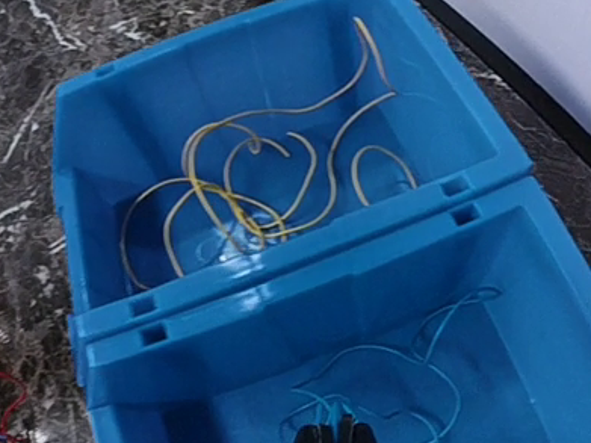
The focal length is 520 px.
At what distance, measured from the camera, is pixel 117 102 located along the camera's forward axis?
0.925ft

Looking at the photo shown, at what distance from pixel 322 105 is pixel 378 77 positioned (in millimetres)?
44

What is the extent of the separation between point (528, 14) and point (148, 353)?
1.137 ft

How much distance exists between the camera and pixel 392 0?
0.259m

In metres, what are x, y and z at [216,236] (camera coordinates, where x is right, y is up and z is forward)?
(-0.051, -0.010, 0.334)

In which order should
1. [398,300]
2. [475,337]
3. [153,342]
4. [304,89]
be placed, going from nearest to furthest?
[153,342], [398,300], [475,337], [304,89]

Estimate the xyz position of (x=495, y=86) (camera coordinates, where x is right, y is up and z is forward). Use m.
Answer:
(0.151, 0.101, 0.363)

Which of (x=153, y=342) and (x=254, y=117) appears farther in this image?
(x=254, y=117)

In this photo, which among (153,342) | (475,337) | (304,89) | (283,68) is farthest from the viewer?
(304,89)

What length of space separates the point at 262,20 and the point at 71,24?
1.001ft

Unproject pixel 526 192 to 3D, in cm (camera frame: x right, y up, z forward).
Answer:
(9.7, 1.1, 20.2)

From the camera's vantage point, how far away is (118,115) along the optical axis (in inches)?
11.48

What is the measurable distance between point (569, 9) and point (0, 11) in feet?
1.935

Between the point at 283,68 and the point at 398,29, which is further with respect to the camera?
the point at 283,68

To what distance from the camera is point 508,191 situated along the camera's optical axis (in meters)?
0.204

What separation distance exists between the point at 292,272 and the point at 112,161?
0.581 ft

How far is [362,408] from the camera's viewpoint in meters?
0.278

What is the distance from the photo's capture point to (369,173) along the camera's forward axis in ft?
1.102

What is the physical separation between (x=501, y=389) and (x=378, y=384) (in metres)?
0.070

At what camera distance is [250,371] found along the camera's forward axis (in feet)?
0.878

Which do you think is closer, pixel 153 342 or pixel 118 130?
pixel 153 342

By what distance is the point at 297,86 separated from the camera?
1.054 ft

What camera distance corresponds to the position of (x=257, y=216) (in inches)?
13.18
